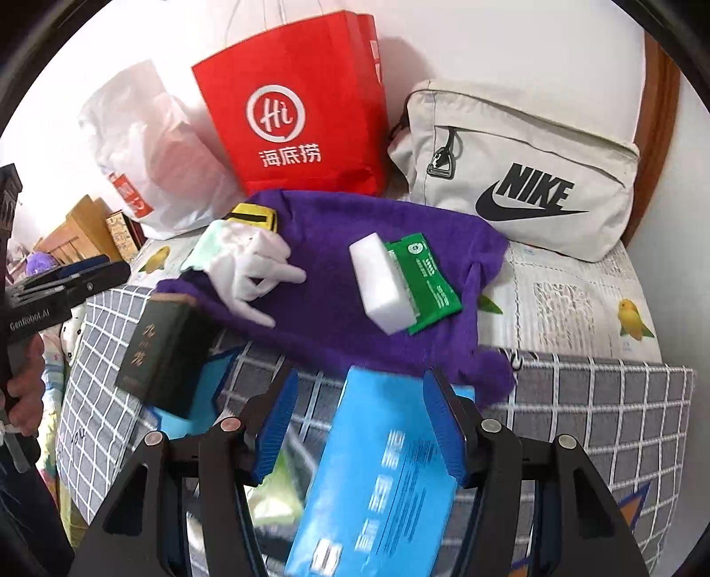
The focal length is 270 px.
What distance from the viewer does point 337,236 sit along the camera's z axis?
0.338 meters

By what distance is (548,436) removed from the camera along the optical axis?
0.555 feet

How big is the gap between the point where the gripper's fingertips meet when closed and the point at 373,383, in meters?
0.047

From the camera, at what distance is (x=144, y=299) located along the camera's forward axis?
1.023ft

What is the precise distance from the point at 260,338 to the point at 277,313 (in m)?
0.045

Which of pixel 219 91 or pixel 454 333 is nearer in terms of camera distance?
pixel 454 333

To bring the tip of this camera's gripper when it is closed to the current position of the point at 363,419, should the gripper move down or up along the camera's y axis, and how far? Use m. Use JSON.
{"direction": "down", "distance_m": 0.037}

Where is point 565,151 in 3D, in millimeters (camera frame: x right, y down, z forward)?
(235, -172, 211)

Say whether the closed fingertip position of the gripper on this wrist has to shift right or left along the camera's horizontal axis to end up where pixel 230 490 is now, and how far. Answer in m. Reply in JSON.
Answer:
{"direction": "left", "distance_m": 0.032}

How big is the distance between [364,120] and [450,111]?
0.100 meters

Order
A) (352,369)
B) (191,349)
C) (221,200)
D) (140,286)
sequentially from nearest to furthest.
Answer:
(352,369) < (191,349) < (140,286) < (221,200)

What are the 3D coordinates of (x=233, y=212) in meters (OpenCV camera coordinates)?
(-0.178, -0.124, 0.337)

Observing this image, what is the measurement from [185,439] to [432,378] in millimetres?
96

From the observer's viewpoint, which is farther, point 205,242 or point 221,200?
point 221,200

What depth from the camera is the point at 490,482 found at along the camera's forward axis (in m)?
0.052

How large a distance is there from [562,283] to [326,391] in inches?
11.24

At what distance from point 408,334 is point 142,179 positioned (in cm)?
42.4

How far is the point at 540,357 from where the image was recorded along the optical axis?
205 millimetres

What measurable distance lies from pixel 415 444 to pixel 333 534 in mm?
76

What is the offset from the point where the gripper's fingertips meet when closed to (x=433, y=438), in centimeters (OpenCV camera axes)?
(4.2, 4.4, 1.4)

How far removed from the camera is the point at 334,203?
1.137 feet

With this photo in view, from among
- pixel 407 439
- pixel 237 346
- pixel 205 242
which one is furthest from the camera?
pixel 205 242

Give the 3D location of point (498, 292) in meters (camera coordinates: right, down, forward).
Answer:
(0.146, -0.010, 0.264)

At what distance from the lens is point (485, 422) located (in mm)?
74

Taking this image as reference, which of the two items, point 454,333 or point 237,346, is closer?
point 454,333

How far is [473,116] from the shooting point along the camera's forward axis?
235 millimetres

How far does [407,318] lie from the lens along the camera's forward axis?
0.754ft
